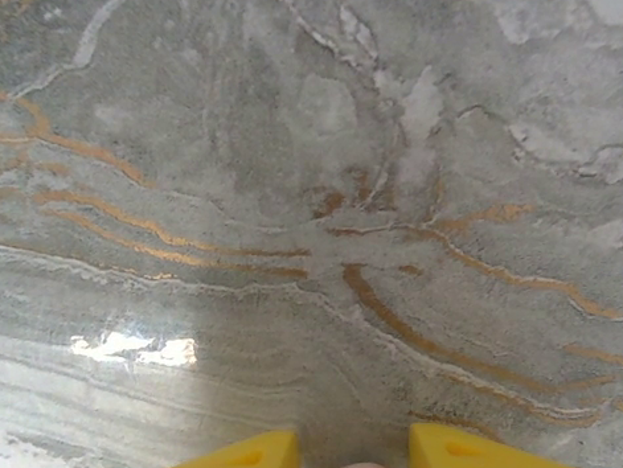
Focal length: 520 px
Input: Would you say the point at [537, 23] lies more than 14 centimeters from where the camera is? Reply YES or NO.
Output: NO
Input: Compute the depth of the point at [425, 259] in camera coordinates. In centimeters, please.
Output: ~8.1 centimeters
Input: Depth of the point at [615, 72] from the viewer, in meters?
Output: ~0.072 meters
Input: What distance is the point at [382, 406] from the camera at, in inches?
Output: ~3.5 inches
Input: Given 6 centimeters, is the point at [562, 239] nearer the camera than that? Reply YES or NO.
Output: NO
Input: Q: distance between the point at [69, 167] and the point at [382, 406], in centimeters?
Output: ~6.4 centimeters
